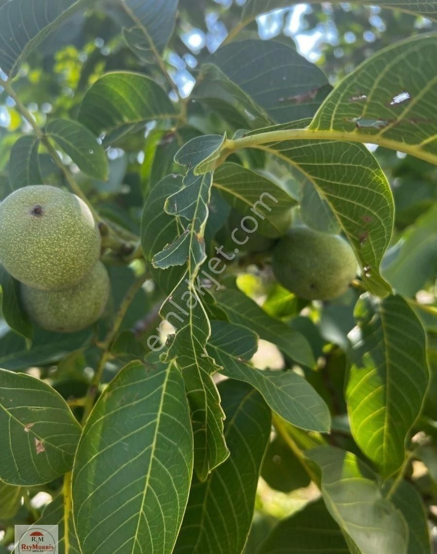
How wide is the green stem near (109, 344), for grasping purposes? [millimeters] Number only.
Answer:
4
Depth estimate for the green stem near (109, 344), please. [millimeters] Number only.
Answer:
395
